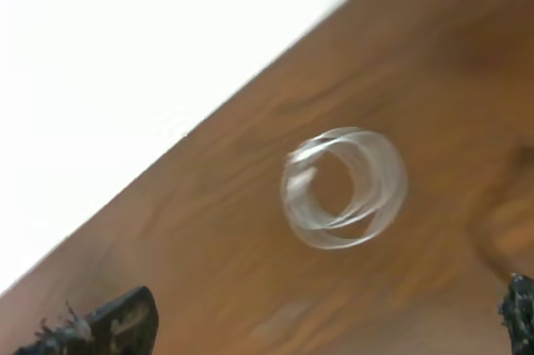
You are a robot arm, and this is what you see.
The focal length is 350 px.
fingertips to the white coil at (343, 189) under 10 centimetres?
No
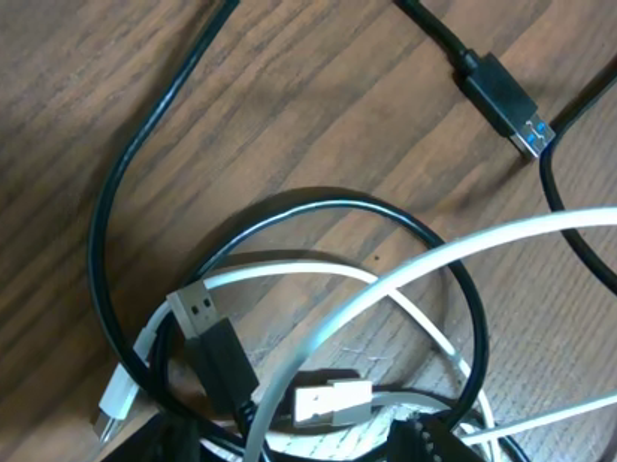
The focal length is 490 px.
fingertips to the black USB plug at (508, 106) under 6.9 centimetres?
No
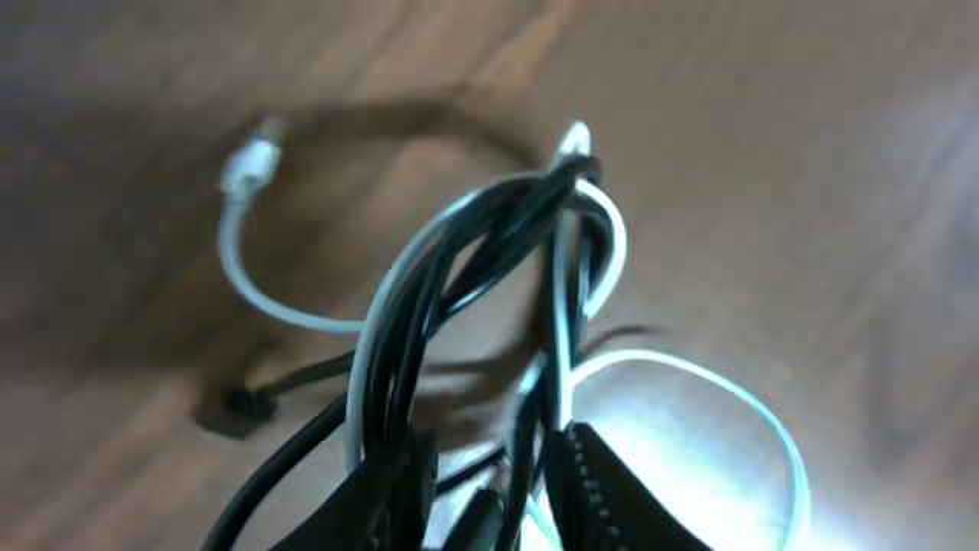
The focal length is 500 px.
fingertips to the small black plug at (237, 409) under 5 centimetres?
No
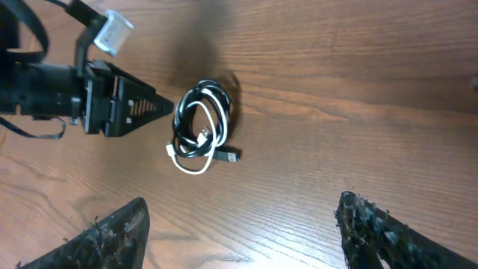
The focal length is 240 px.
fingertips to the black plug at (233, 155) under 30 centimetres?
Yes
